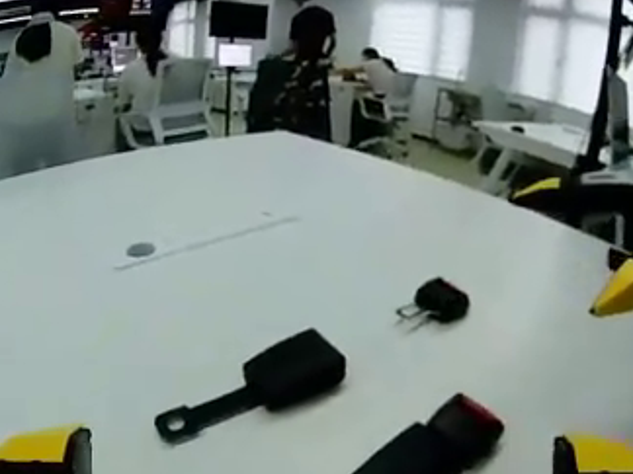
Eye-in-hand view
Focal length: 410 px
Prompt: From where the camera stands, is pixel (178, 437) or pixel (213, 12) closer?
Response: Pixel (178, 437).

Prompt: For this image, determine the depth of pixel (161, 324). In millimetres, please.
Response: Around 395 millimeters.

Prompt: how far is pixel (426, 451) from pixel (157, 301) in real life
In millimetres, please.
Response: Around 320 millimeters.

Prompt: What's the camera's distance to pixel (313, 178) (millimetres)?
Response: Around 865 millimeters.

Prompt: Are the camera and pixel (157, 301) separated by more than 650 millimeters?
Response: No.

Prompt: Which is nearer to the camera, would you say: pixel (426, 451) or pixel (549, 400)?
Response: Pixel (426, 451).

